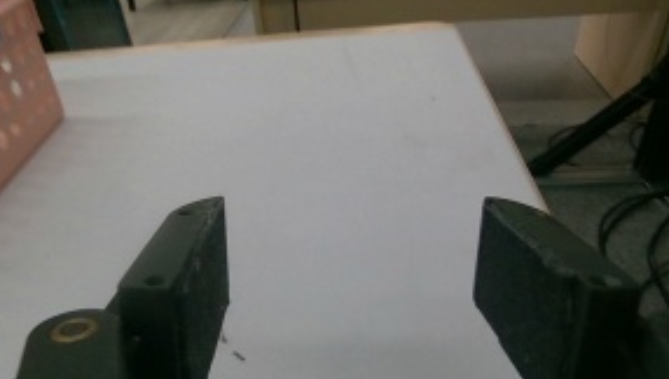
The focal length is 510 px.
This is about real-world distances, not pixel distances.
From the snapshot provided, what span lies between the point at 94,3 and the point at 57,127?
172.9 centimetres

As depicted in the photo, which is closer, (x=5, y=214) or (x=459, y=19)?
(x=5, y=214)

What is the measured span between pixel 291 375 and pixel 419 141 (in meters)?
0.153

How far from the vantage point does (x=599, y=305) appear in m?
0.070

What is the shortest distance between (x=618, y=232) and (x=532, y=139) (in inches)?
17.32

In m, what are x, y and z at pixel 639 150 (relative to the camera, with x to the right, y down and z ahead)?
(0.785, -0.098, 1.343)

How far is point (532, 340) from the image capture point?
8.2 centimetres

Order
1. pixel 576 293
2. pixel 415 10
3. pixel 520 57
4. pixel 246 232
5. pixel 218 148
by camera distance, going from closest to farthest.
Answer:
pixel 576 293 → pixel 246 232 → pixel 218 148 → pixel 415 10 → pixel 520 57

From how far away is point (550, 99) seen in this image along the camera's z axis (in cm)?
176.9

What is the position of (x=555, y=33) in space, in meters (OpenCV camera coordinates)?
(0.945, -0.665, 2.244)

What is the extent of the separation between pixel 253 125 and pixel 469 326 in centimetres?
18.5

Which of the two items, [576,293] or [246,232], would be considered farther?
[246,232]

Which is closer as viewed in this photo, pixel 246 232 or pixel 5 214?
pixel 246 232

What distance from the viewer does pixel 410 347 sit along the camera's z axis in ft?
0.538

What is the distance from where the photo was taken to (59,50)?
59.68 inches

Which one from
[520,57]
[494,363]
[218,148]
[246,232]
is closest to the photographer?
[494,363]

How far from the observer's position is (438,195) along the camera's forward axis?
23.2 centimetres

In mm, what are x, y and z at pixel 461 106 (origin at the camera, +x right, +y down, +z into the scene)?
(74, -48, 302)

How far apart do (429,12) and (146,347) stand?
5.168 feet

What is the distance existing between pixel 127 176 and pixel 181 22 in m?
2.870

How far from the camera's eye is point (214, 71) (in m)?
0.385

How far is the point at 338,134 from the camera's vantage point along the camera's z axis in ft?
0.941

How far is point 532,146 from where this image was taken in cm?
153.3
